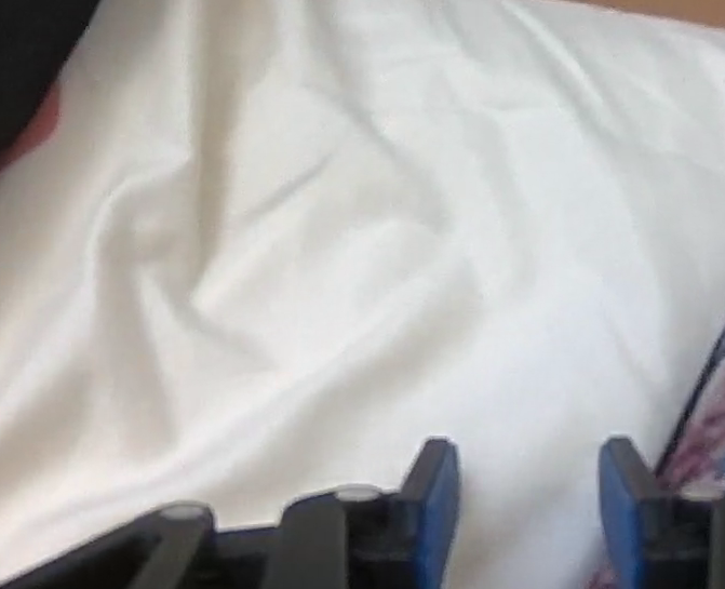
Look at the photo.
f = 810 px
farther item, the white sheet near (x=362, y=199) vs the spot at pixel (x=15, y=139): white sheet near (x=362, y=199)
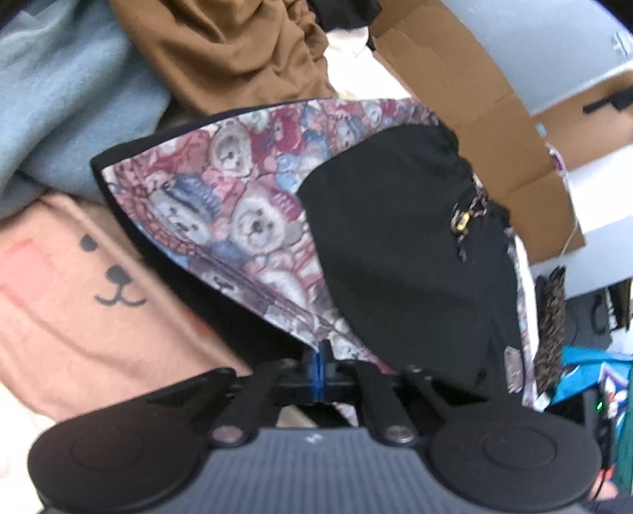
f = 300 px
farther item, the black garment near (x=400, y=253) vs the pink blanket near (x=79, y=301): black garment
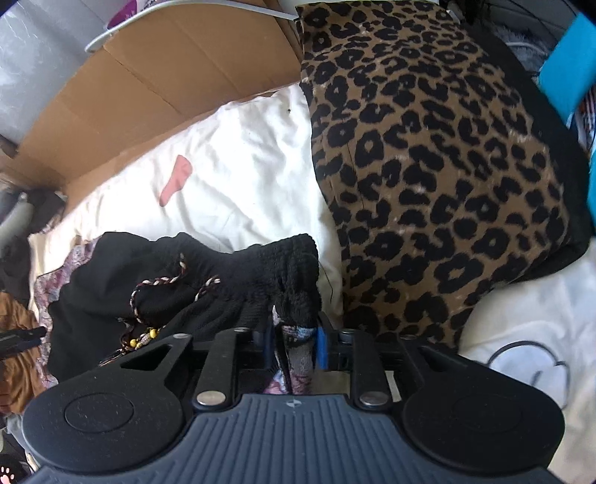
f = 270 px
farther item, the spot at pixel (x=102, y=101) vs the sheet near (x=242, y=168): spot at pixel (x=102, y=101)
